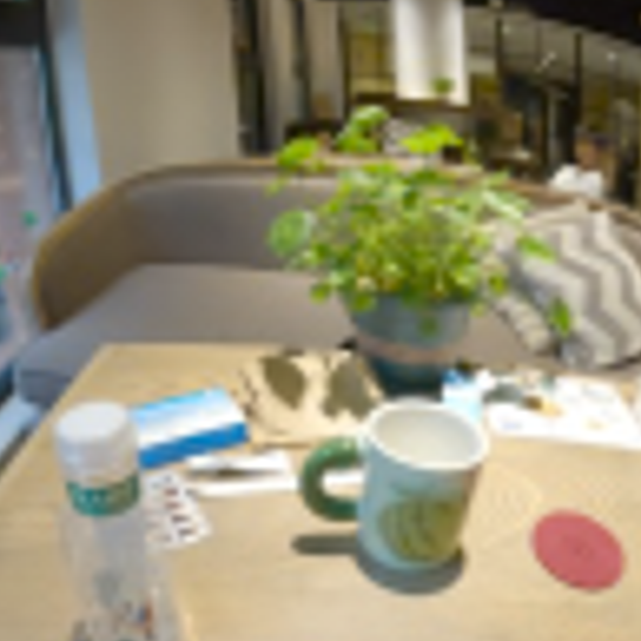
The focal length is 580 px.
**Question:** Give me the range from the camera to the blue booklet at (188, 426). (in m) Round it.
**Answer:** Estimated at 0.51m.

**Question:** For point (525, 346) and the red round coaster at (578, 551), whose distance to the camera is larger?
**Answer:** The farther one is point (525, 346).

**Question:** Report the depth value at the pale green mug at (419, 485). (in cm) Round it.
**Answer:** Depth: 35cm.

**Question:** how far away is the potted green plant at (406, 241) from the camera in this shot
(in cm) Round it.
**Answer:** Its depth is about 56cm.

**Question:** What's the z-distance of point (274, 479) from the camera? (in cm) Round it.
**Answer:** Its depth is about 48cm.

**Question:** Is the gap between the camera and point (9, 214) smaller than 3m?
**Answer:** Yep.

